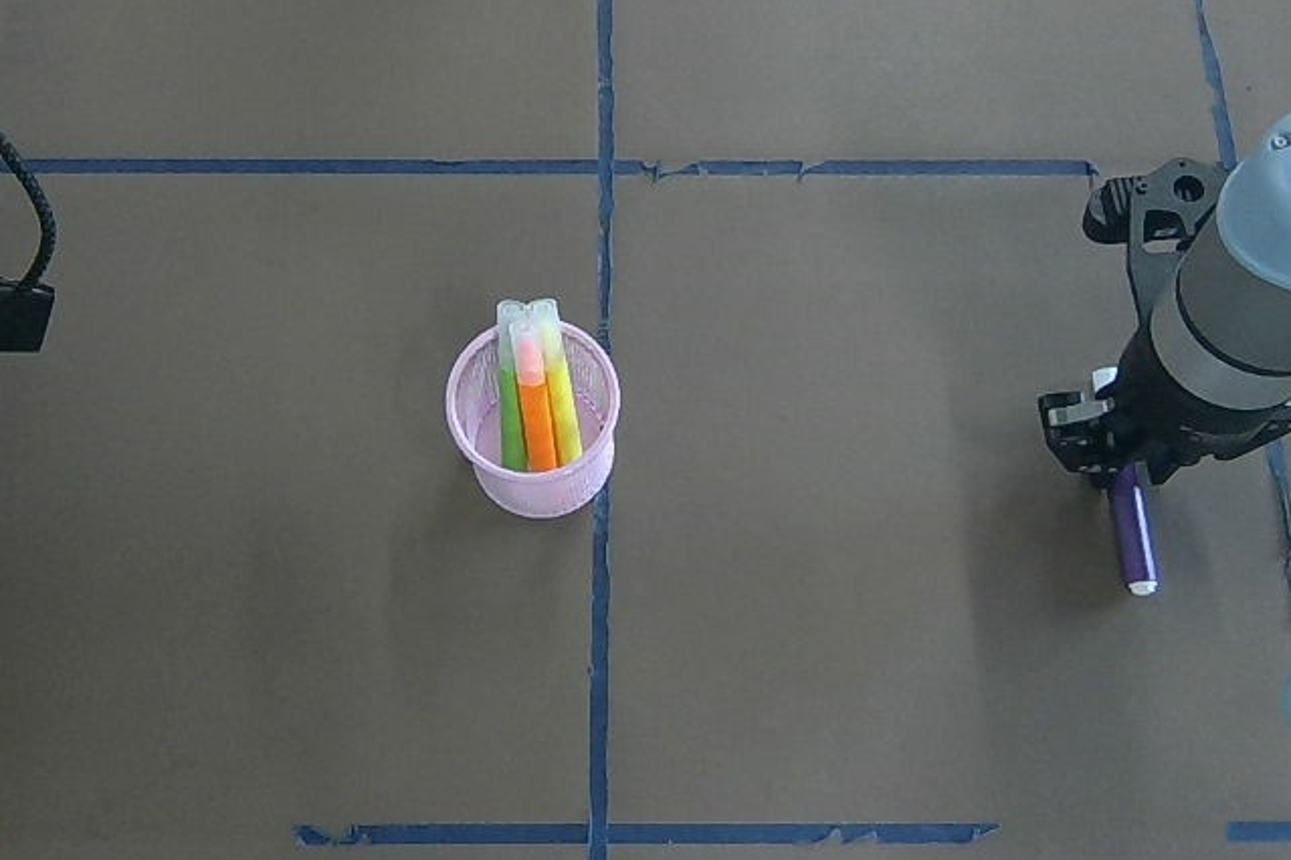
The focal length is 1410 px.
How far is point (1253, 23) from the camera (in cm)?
93.7
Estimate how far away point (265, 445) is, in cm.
82.9
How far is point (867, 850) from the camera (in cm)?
75.6
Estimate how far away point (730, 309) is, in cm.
86.3
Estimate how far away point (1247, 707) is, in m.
0.786
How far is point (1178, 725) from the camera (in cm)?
78.0
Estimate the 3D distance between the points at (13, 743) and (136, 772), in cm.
7.1
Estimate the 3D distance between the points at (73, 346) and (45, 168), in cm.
11.8
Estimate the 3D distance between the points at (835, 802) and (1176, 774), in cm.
18.8
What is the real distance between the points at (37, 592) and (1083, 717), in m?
0.589
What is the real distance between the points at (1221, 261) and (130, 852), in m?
0.618
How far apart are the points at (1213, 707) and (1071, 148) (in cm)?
35.0
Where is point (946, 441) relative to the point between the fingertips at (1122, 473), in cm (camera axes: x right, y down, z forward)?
-10.0, -1.8, 1.4
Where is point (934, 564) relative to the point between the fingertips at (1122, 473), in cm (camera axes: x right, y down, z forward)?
-11.3, 5.1, -1.4
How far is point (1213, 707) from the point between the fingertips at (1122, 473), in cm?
13.7
